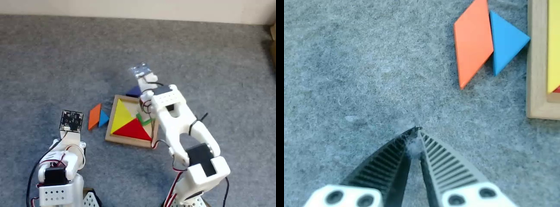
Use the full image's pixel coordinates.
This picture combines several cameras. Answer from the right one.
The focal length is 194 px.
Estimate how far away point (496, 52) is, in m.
0.131
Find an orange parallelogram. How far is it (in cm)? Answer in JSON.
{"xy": [472, 41], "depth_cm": 13.5}
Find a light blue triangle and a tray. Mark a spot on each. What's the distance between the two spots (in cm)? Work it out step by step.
Light blue triangle: at (506, 41), depth ≈ 13.1 cm
Tray: at (536, 86), depth ≈ 12.4 cm
Gap in the image plane ≈ 3.5 cm
Depth gap = 13.1 - 12.4 = 0.7 cm
Total distance = sqrt(gap in the image plane^2 + depth gap^2) = sqrt(3.5^2 + 0.7^2) = 3.6 cm
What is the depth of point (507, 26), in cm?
13.3
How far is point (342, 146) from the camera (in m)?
0.148
